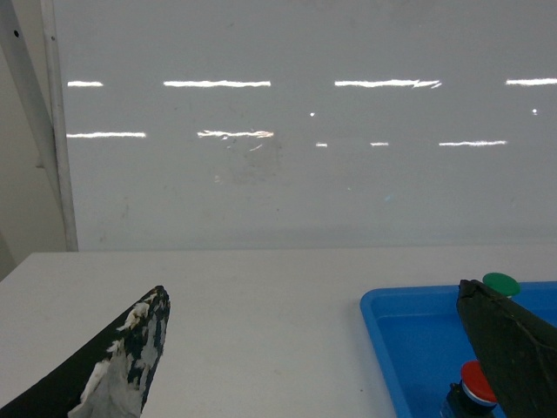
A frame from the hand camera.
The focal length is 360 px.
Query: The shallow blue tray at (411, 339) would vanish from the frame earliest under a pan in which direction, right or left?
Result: Left
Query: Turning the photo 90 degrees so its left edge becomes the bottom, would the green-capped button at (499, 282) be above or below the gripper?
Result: Above
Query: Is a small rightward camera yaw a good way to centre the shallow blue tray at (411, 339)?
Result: Yes
